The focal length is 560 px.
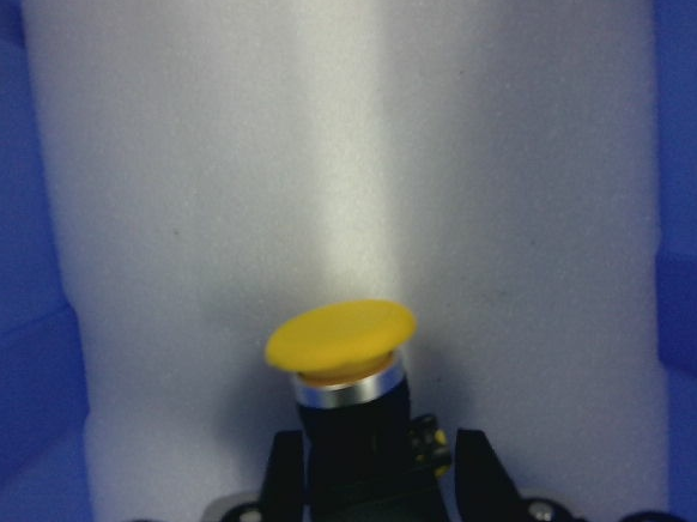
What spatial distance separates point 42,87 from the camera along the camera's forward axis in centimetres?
15.3

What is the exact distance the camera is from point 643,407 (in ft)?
0.554

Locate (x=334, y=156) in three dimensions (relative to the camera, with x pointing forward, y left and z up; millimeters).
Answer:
(159, 4, 30)

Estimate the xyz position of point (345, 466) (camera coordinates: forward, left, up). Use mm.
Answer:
(138, 1, -51)

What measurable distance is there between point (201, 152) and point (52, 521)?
10.5 centimetres

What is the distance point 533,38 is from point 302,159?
73 mm

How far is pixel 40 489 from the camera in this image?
136 millimetres

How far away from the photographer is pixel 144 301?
0.160 metres

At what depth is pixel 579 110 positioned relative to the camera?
0.160 metres

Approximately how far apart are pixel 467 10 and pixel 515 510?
0.129 m

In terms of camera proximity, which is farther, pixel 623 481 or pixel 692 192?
pixel 623 481

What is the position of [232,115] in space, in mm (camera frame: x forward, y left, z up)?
(156, 33, 41)

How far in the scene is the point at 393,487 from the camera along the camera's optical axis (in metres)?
0.137

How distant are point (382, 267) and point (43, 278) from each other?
9.3cm

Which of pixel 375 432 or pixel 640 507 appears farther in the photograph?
pixel 640 507

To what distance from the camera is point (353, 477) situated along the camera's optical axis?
0.137 metres

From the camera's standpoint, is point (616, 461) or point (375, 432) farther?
point (616, 461)

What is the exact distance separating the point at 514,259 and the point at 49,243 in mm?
132

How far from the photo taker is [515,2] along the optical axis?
157 millimetres

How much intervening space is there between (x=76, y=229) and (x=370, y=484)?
10.7 cm

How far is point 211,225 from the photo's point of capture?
0.522ft
